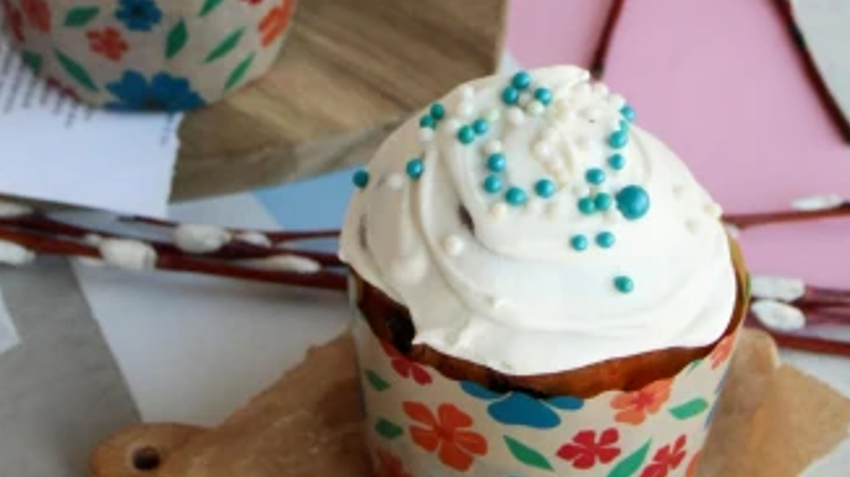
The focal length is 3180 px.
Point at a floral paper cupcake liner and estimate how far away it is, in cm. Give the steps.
Pixel: (535, 462)
Endpoints: (368, 452), (697, 462)
Size in the image = sqrt((697 - 368)**2 + (462 - 452)**2) = 329 px
Actual size ~ 6.5 cm
Depth = focal length * actual size / size in the image = 3180 * 6.5 / 329 = 62.8 cm
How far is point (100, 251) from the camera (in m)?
0.72
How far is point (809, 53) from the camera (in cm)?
79.5
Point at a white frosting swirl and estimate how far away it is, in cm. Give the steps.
Pixel: (541, 228)
Endpoints: (358, 191), (733, 280)
Size in the image = sqrt((733 - 358)**2 + (280 - 191)**2) = 385 px
Actual size ~ 7.4 cm
Depth = focal length * actual size / size in the image = 3180 * 7.4 / 385 = 61.1 cm
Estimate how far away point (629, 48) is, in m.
0.79
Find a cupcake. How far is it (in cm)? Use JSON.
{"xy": [535, 327], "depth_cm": 60.6}
